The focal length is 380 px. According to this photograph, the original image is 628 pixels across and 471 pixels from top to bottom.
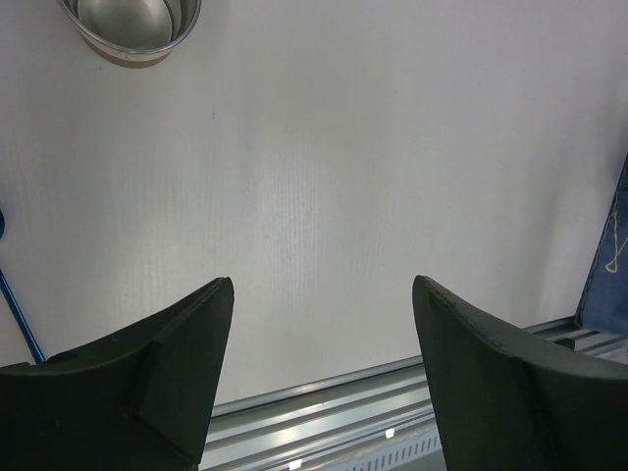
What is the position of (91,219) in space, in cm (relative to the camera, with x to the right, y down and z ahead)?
(-17.6, -1.3, 29.4)

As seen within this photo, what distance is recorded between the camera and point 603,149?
0.57 m

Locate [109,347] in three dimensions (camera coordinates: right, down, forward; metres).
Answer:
(-0.044, 0.024, 0.080)

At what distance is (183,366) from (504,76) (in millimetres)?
485

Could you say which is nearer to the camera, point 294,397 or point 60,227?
point 60,227

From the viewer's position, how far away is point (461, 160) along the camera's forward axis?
44.5cm

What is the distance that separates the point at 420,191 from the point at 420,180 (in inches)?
0.52

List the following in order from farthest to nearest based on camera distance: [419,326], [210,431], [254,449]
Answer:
1. [254,449]
2. [210,431]
3. [419,326]

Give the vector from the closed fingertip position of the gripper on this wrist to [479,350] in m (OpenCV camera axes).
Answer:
(0.034, 0.006, -0.065)

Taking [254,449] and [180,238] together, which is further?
[254,449]

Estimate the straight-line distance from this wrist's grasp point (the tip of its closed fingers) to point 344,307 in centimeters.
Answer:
27.4

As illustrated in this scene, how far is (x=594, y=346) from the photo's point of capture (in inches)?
26.87

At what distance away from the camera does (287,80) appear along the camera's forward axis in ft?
1.11

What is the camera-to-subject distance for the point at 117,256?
0.31 metres

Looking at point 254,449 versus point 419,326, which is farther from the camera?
point 254,449

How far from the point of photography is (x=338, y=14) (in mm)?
343

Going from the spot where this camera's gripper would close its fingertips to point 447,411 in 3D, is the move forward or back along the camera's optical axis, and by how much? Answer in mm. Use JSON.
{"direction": "back", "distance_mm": 42}

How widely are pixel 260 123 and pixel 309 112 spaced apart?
48mm

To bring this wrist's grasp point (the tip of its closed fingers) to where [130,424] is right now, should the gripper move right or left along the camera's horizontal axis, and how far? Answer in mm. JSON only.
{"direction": "left", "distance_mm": 37}

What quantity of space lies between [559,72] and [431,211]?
26.1 cm

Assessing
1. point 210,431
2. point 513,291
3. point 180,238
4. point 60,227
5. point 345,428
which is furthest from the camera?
point 513,291

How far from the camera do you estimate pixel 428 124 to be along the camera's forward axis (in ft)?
1.36

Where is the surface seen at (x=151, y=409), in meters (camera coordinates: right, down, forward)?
(-0.035, 0.037, 0.080)

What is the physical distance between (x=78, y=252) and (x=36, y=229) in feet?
0.10

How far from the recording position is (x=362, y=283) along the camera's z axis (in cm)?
41.9

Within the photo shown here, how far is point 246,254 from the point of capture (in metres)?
0.36

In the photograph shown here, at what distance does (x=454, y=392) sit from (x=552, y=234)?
547mm
